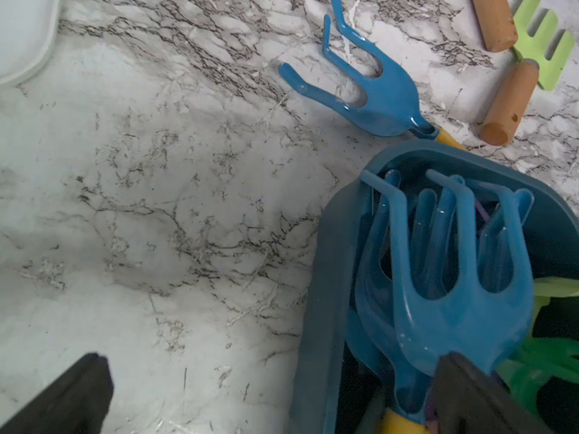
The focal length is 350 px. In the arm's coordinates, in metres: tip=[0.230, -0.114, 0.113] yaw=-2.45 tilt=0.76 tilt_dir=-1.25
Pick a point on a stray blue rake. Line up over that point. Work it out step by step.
Stray blue rake: at (370, 93)
Going straight down, the gripper lands at: (204, 314)
Error right in the picture: about 0.108 m
Error up in the picture: about 0.132 m
Picture right, in the arm's axes = (cos(yaw), sin(yaw)) = (cos(-2.45), sin(-2.45)) = (-0.770, -0.638)
Picture up, in the arm's axes = (-sin(yaw), cos(yaw)) = (0.638, -0.770)
Move = error right * picture right + error up * picture up = 0.108 * (-0.770, -0.638) + 0.132 * (0.638, -0.770) = (0.001, -0.171) m
New position = tip + move = (0.230, -0.114) + (0.001, -0.171) = (0.231, -0.285) m
Distance to move = sqrt(0.001^2 + (-0.171)^2) = 0.171 m
Already lined up (within 0.02 m)? 0.171 >= 0.02, so no
